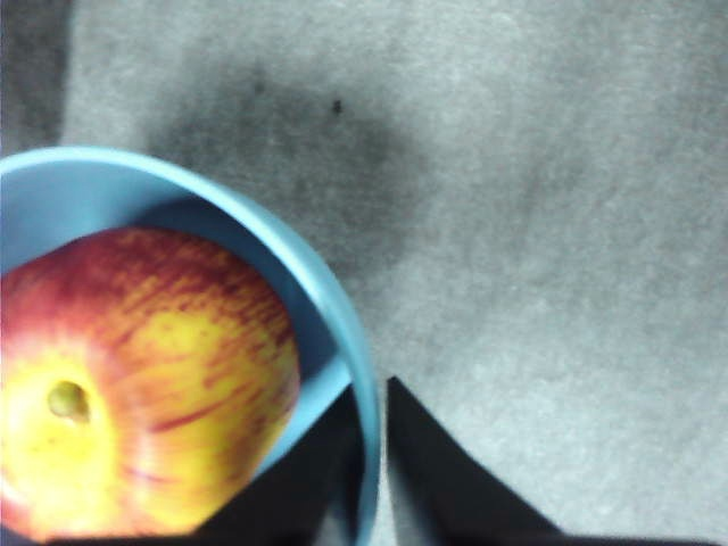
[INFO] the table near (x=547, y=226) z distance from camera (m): 0.139
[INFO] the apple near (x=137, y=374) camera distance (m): 0.096
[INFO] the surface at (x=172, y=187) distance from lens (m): 0.122
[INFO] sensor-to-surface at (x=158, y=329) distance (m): 0.099
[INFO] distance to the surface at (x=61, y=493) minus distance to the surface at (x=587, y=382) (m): -0.041
